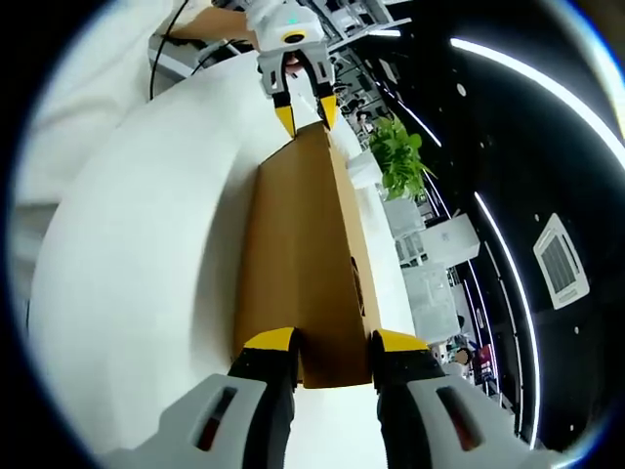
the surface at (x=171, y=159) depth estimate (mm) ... 155
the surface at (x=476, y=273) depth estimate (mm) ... 4527
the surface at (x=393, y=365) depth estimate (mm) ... 72
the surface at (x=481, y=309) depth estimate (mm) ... 4214
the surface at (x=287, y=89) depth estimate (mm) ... 210
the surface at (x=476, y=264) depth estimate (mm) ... 4600
